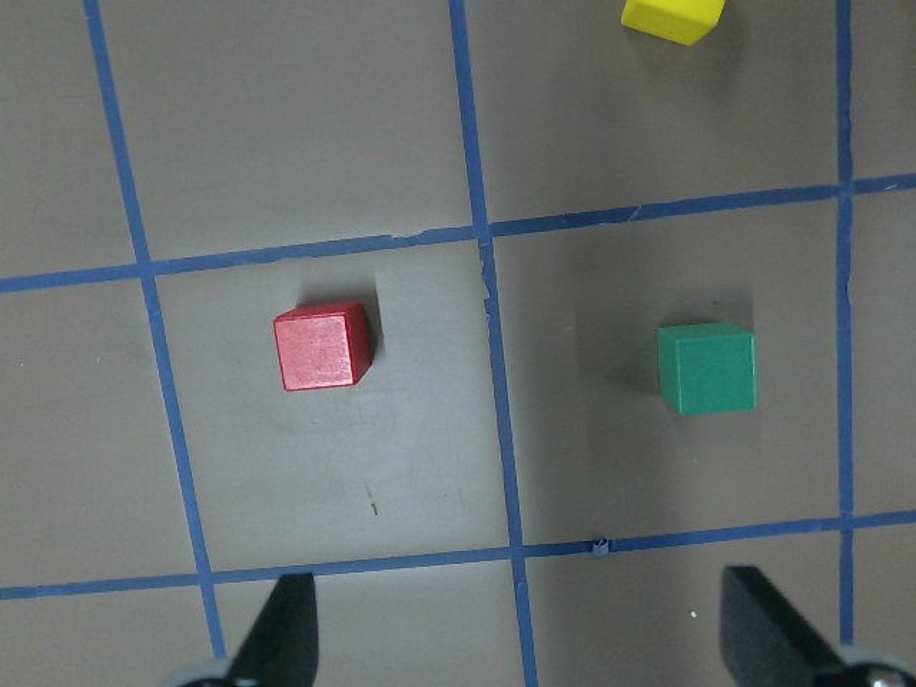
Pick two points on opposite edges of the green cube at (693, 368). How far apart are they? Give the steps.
True size ~ 6.2 cm
Edges: (659, 370), (754, 367)
Size in pixels = sqrt((754 - 659)**2 + (370 - 367)**2) = 95 px
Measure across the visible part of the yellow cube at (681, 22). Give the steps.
True size ~ 5.8 cm
Edges: (623, 22), (716, 22)
Size in pixels = 716 - 623 = 93 px
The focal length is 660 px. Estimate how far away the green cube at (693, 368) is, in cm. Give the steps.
Distance from the camera = focal length * true size / size in pixels = 660 * 6.2 / 95 = 43.1 cm
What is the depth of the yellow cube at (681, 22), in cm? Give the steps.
Distance from the camera = focal length * true size / size in pixels = 660 * 5.8 / 93 = 41.2 cm
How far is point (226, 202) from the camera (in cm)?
45.7
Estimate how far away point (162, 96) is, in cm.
44.5
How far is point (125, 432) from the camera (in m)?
0.489
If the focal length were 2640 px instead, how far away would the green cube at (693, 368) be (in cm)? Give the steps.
Distance from the camera = focal length * true size / size in pixels = 2640 * 6.2 / 95 = 172.3 cm
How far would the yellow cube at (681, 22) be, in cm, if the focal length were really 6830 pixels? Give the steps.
Distance from the camera = focal length * true size / size in pixels = 6830 * 5.8 / 93 = 426.0 cm
